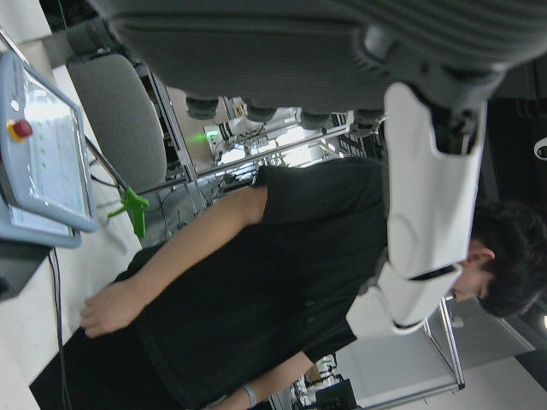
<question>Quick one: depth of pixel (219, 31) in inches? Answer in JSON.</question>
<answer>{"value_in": 3.2}</answer>
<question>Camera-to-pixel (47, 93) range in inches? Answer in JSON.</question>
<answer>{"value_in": 32.4}</answer>
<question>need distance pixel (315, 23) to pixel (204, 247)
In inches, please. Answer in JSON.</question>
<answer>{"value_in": 31.3}</answer>
